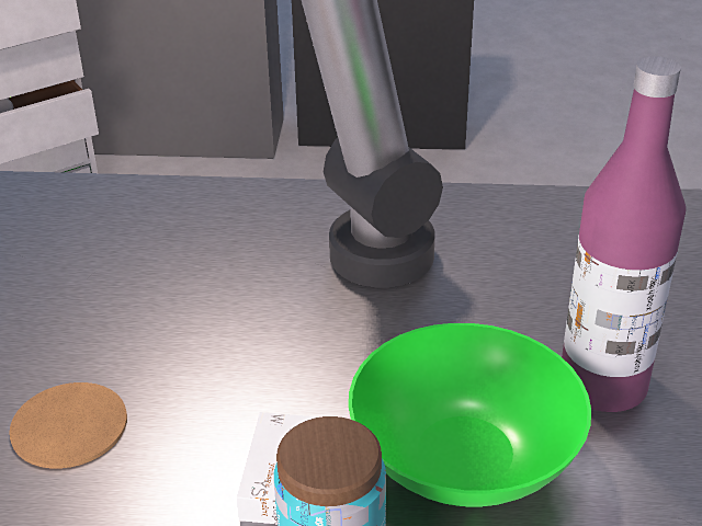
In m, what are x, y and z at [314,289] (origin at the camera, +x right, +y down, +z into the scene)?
(-0.036, 0.026, 1.041)

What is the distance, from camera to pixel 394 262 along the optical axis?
102.0 cm

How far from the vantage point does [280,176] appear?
256.3 centimetres

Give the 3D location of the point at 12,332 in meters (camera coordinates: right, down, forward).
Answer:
(-0.313, 0.064, 0.996)

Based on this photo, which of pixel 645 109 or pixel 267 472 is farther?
pixel 267 472

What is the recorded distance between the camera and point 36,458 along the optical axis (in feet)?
2.835

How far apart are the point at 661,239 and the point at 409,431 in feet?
0.831

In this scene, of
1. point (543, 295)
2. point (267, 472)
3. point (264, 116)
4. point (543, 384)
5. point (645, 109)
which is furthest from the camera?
point (264, 116)

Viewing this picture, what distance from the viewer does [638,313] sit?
840 millimetres

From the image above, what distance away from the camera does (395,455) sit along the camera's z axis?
0.852 meters

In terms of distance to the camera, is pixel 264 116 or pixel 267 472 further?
pixel 264 116

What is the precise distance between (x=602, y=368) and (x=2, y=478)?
1.605 feet

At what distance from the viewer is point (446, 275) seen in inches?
41.58

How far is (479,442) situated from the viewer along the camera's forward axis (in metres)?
0.872

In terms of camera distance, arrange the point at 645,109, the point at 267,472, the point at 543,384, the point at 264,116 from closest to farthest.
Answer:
the point at 645,109 < the point at 267,472 < the point at 543,384 < the point at 264,116

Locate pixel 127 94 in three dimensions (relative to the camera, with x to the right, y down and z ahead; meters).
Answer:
(-0.528, -0.398, 2.546)

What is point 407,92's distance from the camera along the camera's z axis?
8.410 ft

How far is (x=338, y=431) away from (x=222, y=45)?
1894mm

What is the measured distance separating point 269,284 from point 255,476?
27.2 centimetres

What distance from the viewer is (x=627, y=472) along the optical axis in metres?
0.850

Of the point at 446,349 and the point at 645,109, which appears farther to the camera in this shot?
the point at 446,349

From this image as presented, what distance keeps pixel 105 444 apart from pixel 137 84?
5.815ft

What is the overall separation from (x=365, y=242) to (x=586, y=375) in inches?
10.15
